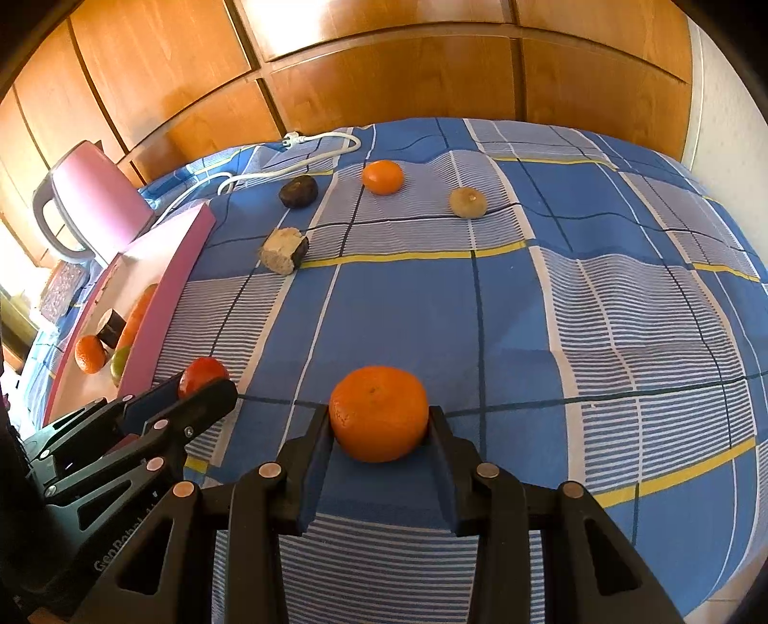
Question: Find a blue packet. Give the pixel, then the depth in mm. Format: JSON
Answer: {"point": null, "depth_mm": null}

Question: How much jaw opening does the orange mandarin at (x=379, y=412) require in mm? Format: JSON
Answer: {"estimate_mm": 37}

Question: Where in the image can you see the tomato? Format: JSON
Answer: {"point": [201, 376]}

